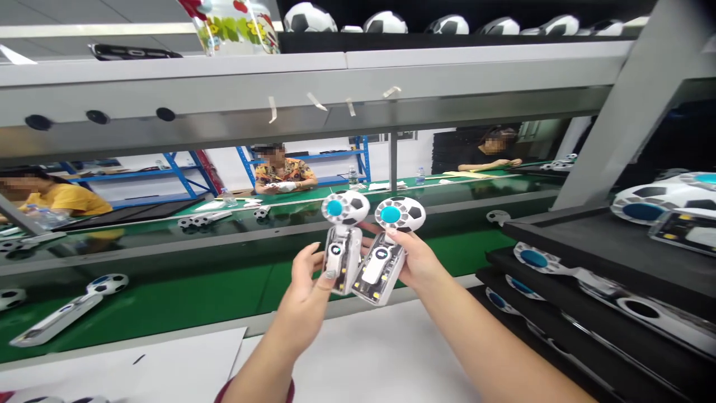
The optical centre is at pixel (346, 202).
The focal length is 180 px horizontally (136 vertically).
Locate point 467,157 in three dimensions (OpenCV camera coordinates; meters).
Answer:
(1.216, -0.604, 1.767)

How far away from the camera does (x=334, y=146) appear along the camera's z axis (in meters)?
3.333

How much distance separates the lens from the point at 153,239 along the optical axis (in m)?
0.912

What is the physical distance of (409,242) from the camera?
21.2 cm

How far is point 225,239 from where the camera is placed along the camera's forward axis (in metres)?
0.659

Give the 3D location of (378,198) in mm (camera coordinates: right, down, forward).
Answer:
(228, -36, 1262)

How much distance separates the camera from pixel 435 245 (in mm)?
735

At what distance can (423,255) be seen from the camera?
0.690 ft

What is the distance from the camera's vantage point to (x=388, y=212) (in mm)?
227

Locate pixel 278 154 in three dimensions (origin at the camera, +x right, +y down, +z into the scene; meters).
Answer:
(-0.526, -0.492, 1.368)

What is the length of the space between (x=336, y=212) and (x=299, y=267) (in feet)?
0.313

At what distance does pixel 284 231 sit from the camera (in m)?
0.734

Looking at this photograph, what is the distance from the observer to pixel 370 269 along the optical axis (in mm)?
218
